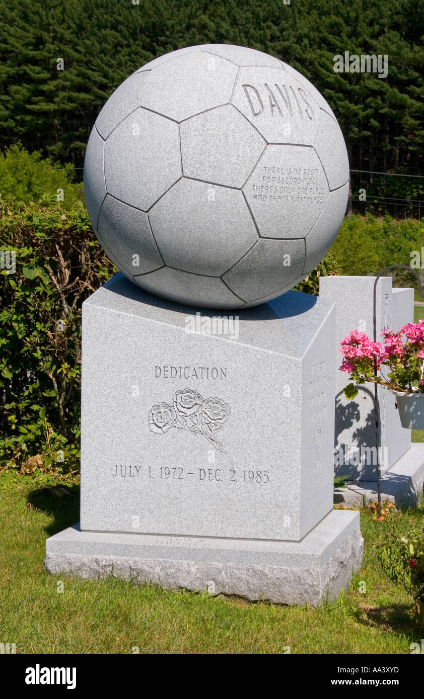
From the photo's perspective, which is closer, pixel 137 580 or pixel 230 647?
pixel 230 647

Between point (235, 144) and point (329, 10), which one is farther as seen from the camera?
point (329, 10)

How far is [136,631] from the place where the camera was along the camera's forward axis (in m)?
3.80

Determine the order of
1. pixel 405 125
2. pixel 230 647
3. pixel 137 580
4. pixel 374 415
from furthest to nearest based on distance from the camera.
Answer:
1. pixel 405 125
2. pixel 374 415
3. pixel 137 580
4. pixel 230 647

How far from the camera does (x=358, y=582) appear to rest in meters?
4.84

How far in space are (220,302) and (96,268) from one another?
285 centimetres

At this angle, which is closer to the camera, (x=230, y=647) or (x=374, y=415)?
(x=230, y=647)

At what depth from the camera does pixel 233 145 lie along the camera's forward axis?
163 inches

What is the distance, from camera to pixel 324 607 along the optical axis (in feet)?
14.0

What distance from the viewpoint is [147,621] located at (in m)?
3.90

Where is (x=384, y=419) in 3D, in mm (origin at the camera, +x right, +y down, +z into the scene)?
(1604, 647, 6957)

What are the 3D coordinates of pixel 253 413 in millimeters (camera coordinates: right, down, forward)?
(245, 378, 4418)

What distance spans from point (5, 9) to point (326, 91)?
18.5 metres

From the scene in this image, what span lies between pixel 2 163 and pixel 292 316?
29.6 m

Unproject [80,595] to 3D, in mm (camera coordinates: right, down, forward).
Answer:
(-737, 1377, 4199)

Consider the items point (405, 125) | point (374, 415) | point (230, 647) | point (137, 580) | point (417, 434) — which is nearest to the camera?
point (230, 647)

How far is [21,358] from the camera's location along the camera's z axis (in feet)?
24.0

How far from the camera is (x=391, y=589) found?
4812mm

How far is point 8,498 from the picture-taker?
6543 mm

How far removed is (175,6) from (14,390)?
39797mm

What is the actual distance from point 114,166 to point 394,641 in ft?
9.96

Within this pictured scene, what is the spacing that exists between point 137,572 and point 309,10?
4574 cm

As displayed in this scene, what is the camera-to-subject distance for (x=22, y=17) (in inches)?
1698
